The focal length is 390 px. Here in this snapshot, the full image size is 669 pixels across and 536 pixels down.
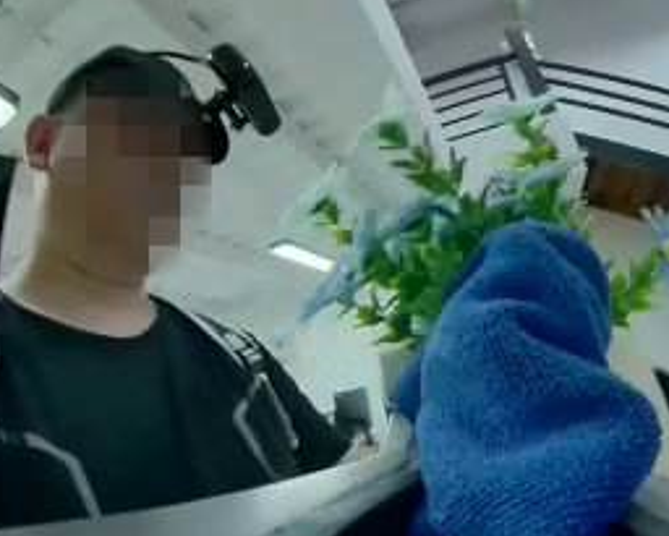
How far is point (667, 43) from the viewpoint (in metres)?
3.414

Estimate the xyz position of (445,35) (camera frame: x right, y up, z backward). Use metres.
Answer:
(1.387, 3.367, -5.041)

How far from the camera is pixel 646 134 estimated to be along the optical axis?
3.180m

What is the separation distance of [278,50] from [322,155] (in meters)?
1.253

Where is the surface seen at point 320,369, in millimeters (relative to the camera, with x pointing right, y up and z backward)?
(-205, -1231, -4902)

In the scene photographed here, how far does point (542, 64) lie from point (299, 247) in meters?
2.743

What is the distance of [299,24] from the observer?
1.342 meters

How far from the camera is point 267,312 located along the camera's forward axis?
5.434 metres

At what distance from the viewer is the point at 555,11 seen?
4296mm

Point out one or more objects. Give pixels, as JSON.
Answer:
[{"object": "blue terry cloth", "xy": [523, 443]}]

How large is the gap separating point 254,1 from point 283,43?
0.211 meters

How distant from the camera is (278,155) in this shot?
107.38 inches

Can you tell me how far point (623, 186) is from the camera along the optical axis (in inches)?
117.82

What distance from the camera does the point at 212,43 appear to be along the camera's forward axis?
1.789 m
